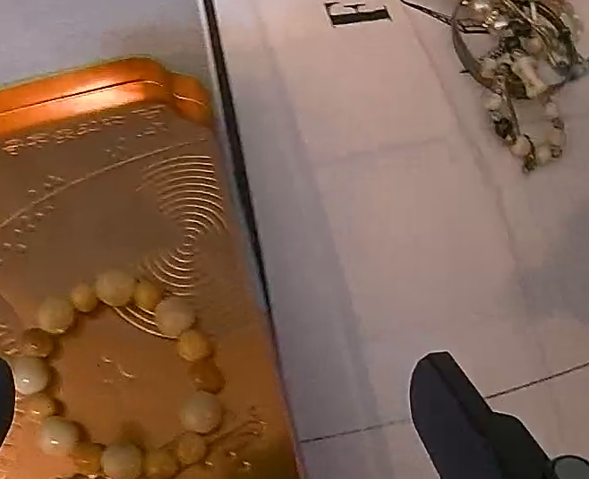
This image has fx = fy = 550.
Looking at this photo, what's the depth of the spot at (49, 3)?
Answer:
around 23.6 centimeters
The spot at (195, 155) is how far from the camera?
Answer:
around 20.2 centimeters
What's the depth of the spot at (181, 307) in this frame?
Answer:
around 17.1 centimeters
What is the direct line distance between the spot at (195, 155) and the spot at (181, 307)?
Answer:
around 6.1 centimeters
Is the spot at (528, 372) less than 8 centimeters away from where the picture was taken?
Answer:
no
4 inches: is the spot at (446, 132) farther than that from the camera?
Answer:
yes
